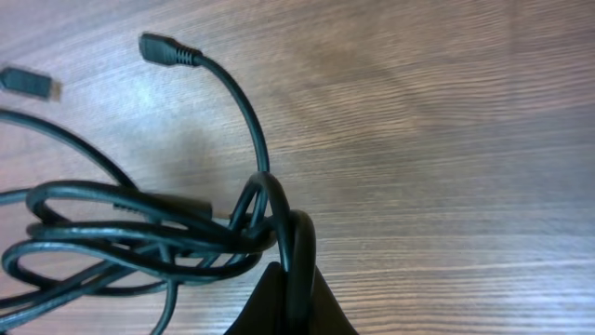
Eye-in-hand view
Question: Relative to the camera, is the spot at (x=482, y=192) nearer than the spot at (x=97, y=60)? (Y/N)
Answer: Y

Question: Find the distance between the spot at (x=178, y=175) and the camera. (Unit: m)
Answer: approximately 0.301 m

Question: depth of the spot at (x=185, y=163)
(Unit: m)
Answer: approximately 0.297 m

Question: Distance, the spot at (x=482, y=192) to the spot at (x=97, y=60) (m)?
Answer: approximately 0.377 m

